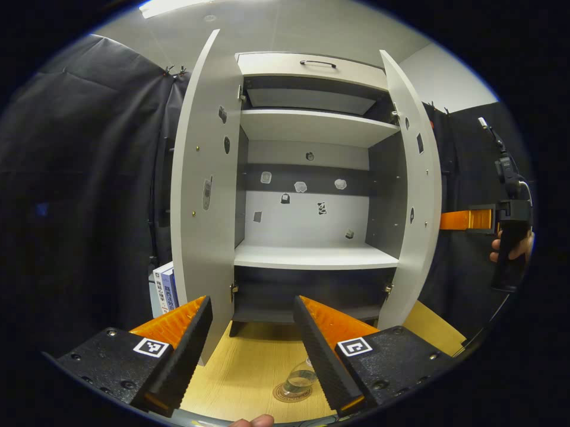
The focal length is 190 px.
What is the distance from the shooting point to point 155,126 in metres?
0.610

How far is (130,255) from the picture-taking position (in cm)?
57.4

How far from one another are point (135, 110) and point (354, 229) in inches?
41.67

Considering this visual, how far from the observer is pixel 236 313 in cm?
47.5

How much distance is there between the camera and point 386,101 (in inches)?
18.19

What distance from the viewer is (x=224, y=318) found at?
1.200 feet

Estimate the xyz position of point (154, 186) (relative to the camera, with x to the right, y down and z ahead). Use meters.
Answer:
(-0.551, -0.137, 0.666)

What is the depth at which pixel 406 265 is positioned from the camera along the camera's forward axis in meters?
0.418

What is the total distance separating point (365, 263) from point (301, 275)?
1.039 ft

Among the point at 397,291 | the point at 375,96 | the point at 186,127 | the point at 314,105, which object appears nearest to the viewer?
the point at 186,127

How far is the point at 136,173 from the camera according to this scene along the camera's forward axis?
567 millimetres

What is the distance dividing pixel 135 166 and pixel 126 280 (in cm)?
55.6

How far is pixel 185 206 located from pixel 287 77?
0.529 metres

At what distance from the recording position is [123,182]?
0.512 meters

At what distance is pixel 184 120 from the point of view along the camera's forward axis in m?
0.182

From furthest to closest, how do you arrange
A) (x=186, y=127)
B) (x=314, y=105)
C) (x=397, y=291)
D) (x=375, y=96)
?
(x=314, y=105) > (x=375, y=96) > (x=397, y=291) > (x=186, y=127)

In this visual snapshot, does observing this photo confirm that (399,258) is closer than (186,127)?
No

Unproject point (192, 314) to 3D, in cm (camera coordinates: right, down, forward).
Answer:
(-6.1, 7.9, 10.2)

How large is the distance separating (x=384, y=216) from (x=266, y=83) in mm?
627

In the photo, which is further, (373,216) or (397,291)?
(373,216)

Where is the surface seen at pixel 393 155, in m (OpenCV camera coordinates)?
(0.361, -0.212, 0.520)

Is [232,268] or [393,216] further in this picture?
[393,216]

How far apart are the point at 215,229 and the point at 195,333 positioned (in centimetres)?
24.3
